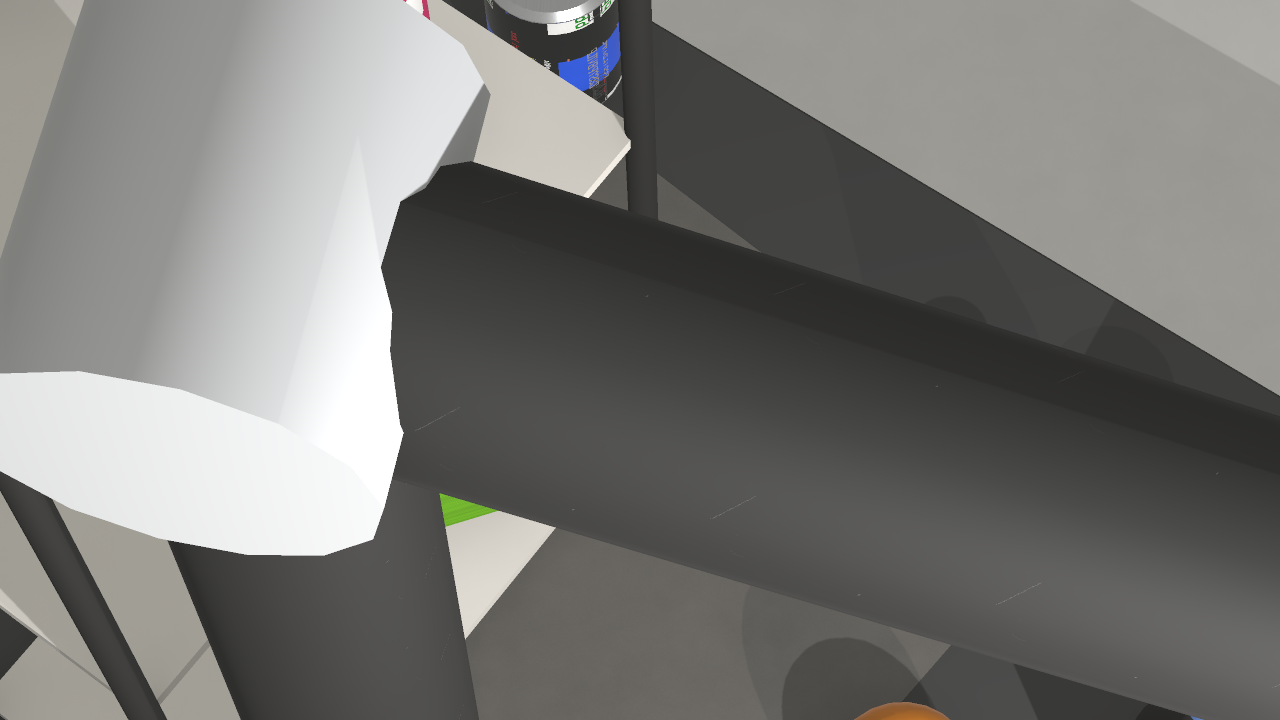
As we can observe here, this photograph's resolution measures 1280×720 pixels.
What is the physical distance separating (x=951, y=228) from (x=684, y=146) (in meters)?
0.153

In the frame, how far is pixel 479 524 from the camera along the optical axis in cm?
158.1

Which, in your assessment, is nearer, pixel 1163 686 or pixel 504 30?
pixel 1163 686

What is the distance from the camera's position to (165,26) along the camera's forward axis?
748 millimetres

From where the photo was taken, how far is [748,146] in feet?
5.507

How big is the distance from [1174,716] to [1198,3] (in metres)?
1.238

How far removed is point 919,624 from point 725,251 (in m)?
0.109

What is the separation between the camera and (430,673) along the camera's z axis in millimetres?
1005

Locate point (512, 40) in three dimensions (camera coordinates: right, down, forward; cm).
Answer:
(-6.8, -16.9, 161.9)

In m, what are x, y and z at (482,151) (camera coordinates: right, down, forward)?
(-0.069, -0.091, 1.331)

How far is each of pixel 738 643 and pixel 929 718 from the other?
4.88 inches

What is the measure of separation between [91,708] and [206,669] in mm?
61

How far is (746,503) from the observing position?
765mm

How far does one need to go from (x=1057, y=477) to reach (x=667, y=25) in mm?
1737

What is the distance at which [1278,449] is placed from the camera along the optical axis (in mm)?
797

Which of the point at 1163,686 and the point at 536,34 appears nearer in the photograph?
the point at 1163,686

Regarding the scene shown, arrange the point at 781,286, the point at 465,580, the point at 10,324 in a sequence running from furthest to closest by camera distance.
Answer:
1. the point at 465,580
2. the point at 781,286
3. the point at 10,324

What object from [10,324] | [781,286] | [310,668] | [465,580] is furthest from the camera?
[465,580]

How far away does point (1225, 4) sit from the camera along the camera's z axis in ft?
8.131

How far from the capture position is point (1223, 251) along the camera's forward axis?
2386mm

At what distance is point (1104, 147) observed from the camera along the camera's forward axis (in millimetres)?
2426

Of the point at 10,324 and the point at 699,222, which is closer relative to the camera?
the point at 10,324

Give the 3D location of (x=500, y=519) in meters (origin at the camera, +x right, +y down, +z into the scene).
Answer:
(-0.072, 0.083, 1.582)
